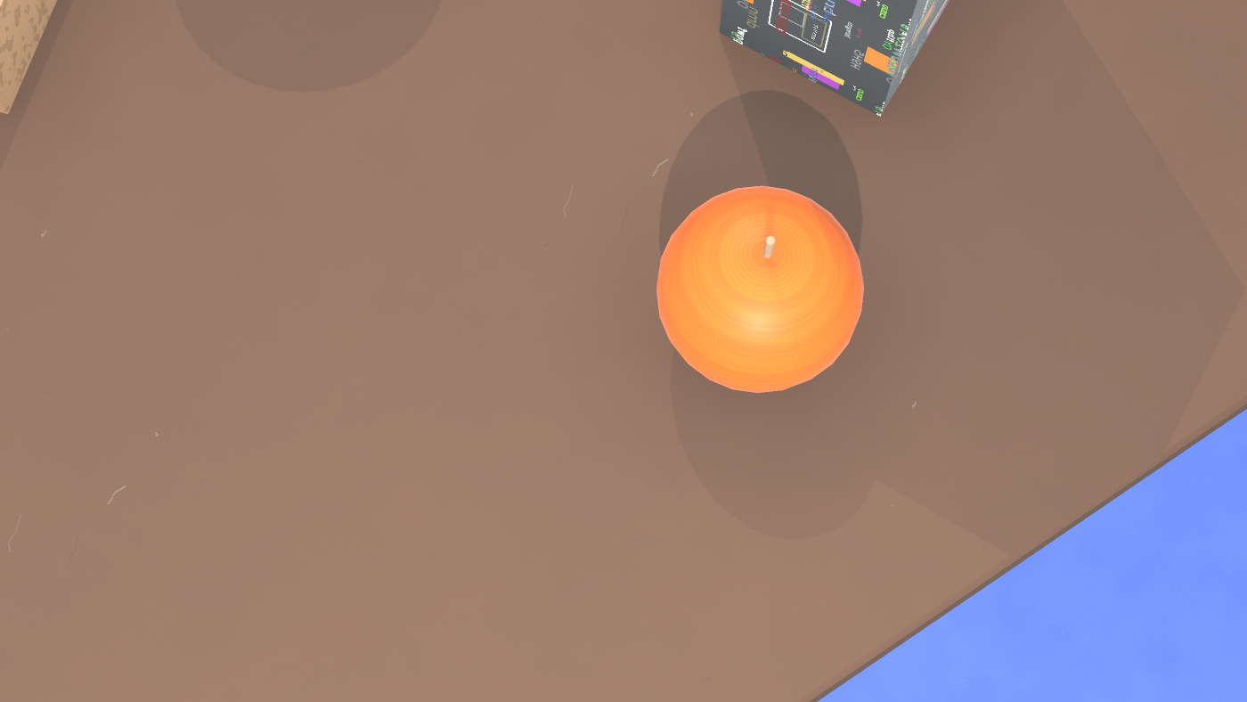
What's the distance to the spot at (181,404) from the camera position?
approximately 544 millimetres
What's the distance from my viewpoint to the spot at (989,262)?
approximately 561 millimetres
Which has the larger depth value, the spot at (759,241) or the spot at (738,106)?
the spot at (738,106)
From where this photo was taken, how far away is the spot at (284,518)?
approximately 533 millimetres
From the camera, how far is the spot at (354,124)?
approximately 575 millimetres
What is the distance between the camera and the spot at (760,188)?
approximately 519 millimetres
